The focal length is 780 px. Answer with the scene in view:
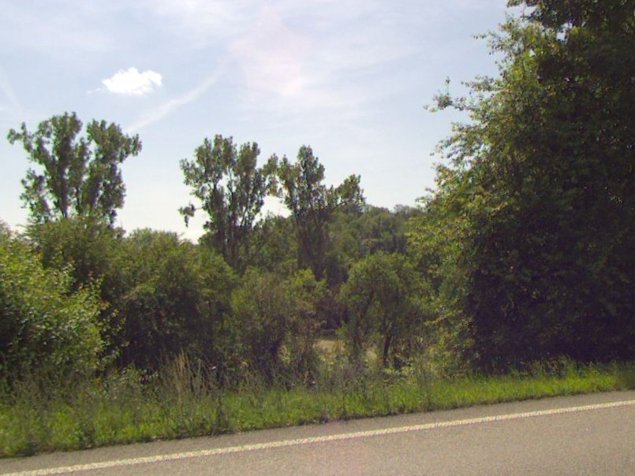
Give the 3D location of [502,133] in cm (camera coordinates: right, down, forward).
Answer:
(268, -145, 1114)

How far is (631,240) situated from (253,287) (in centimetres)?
2185

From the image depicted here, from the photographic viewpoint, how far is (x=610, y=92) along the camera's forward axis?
46.9ft

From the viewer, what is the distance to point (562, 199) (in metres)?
11.4

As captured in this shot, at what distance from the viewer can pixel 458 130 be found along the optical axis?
1285 centimetres

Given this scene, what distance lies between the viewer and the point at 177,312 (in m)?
31.4

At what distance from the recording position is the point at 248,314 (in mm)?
32367

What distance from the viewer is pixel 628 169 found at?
12.7m

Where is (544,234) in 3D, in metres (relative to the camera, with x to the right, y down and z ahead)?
(3.52, -0.05, 11.94)

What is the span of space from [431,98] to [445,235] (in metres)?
2.52

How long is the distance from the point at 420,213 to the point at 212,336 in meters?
20.5

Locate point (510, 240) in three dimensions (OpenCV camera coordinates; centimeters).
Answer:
(284, 4, 1132)

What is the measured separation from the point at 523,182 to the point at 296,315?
21.6 m

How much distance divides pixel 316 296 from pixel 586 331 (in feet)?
69.3

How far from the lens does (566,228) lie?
11.3m

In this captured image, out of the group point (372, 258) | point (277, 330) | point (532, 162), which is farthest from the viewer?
point (372, 258)

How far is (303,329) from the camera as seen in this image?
35796 millimetres

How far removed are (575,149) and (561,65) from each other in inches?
50.5

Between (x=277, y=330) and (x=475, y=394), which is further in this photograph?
(x=277, y=330)

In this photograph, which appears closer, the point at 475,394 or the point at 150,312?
the point at 475,394

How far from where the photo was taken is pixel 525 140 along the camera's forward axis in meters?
11.9

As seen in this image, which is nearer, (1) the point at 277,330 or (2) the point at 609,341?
(2) the point at 609,341

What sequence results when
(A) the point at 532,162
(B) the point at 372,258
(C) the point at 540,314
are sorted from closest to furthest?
(C) the point at 540,314, (A) the point at 532,162, (B) the point at 372,258
